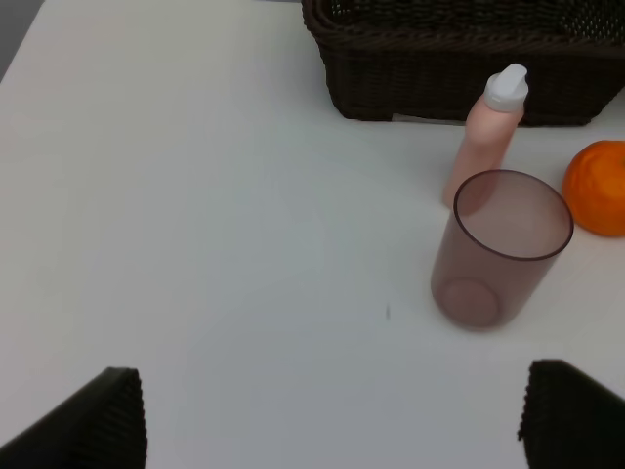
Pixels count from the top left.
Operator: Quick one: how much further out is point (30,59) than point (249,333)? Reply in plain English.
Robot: About 148 mm.
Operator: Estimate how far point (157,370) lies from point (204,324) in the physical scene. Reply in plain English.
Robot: That's roughly 42 mm.
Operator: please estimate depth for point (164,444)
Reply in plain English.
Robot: Close to 356 mm.
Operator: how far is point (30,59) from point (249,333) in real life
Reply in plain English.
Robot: My estimate is 348 mm.
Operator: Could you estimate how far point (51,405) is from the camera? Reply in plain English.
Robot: 366 mm.
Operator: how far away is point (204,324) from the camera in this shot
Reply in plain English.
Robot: Around 403 mm.
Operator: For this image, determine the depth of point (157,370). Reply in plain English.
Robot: Its depth is about 383 mm.
